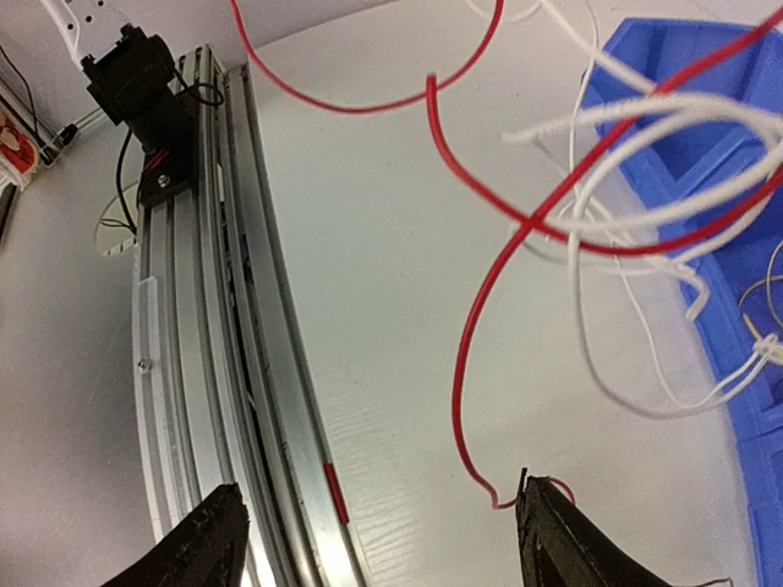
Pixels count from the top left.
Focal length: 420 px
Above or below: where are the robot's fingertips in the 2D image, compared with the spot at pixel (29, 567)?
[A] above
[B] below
[A]
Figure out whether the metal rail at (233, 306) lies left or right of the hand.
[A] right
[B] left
[B]
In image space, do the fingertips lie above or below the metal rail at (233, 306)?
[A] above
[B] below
[B]
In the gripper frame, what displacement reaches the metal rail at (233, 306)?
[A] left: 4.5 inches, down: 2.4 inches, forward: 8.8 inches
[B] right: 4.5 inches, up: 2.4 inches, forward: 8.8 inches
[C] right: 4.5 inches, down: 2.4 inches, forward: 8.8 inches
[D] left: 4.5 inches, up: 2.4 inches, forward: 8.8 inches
[A]
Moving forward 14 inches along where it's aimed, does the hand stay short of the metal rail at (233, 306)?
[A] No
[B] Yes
[A]
